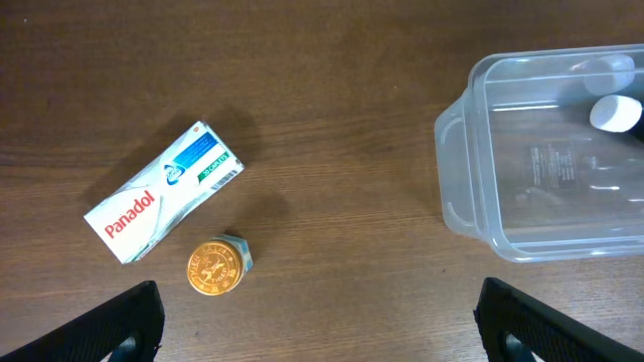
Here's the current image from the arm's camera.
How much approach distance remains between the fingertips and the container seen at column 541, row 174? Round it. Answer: About 21 centimetres.
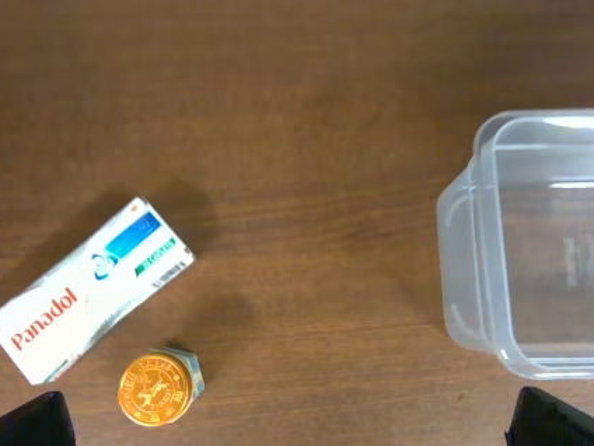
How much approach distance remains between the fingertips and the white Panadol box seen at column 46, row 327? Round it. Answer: About 15 centimetres.
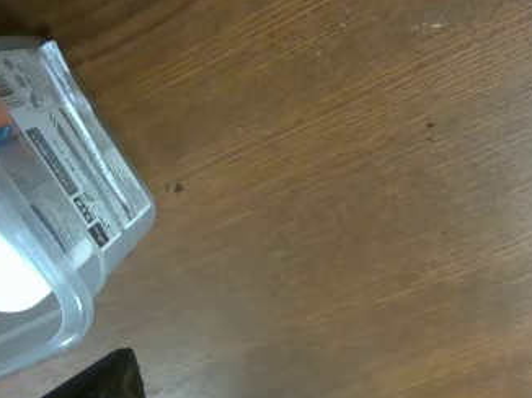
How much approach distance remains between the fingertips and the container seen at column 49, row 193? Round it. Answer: About 11 centimetres.
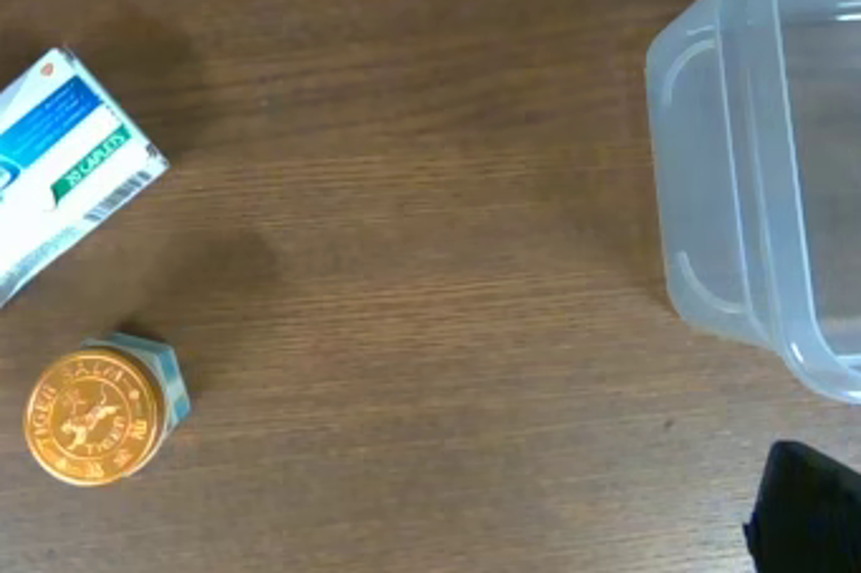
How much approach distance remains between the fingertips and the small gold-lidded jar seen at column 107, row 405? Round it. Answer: About 11 centimetres.
